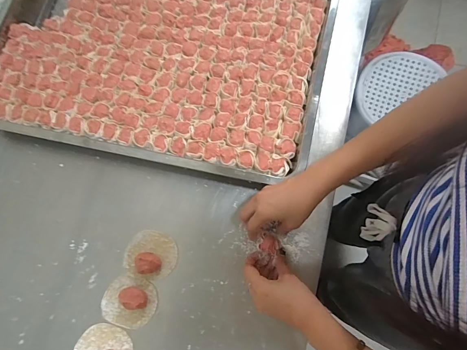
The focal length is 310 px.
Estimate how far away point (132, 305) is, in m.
0.47
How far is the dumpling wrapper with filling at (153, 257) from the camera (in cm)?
49.5
